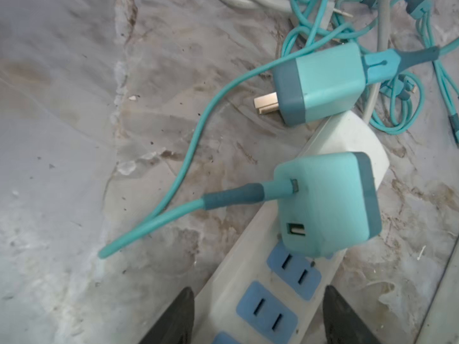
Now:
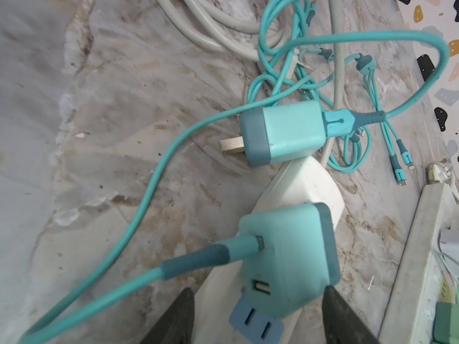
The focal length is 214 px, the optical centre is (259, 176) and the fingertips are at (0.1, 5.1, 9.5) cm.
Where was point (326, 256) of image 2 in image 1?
[365, 206]
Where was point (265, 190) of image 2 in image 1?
[301, 150]
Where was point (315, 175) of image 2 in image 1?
[354, 130]
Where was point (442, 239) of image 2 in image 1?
out of view
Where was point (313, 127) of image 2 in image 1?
[351, 72]
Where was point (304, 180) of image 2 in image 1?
[343, 136]
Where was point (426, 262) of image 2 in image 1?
out of view
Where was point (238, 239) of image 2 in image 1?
[272, 182]
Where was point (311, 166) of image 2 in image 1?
[351, 121]
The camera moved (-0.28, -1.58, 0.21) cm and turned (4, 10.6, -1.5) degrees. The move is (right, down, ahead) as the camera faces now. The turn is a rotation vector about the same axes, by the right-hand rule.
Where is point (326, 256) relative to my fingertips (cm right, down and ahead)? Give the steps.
Match in image 1: (365, 206)
Lens distortion: small, but non-square pixels can throw off triangulation
Estimated depth ≈ 10.3 cm
Right of the camera ≈ 3.2 cm
Down from the camera ≈ 3.6 cm
Offset = (right, down, depth) − fingertips = (3.2, 3.6, 10.3) − (0.1, 5.1, 9.5) = (3.1, -1.5, 0.8) cm
If I closed now, would that point be between the fingertips? maybe
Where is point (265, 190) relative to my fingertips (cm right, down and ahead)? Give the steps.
Match in image 1: (301, 150)
Lens distortion: small, but non-square pixels can throw off triangulation
Estimated depth ≈ 15.5 cm
Right of the camera = (x − centre x) × depth ÷ focal length = (265 − 259) × 15.5 ÷ 214 = 0.4 cm
Down from the camera = (y − centre y) × depth ÷ focal length = (190 − 176) × 15.5 ÷ 214 = 1.0 cm
Offset = (right, down, depth) − fingertips = (0.4, 1.0, 15.5) − (0.1, 5.1, 9.5) = (0.3, -4.1, 6.0) cm
If I closed now, would that point be between the fingertips? no
